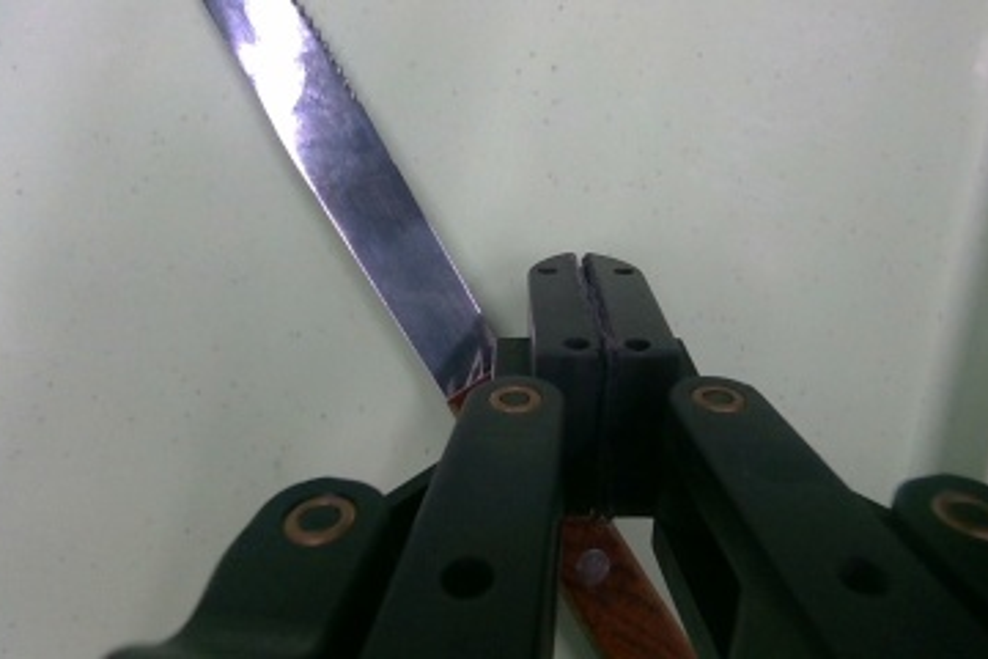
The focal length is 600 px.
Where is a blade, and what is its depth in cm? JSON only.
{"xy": [327, 135], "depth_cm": 10.7}
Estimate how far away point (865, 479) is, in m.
0.122
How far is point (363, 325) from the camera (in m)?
0.107
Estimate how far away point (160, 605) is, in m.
0.100
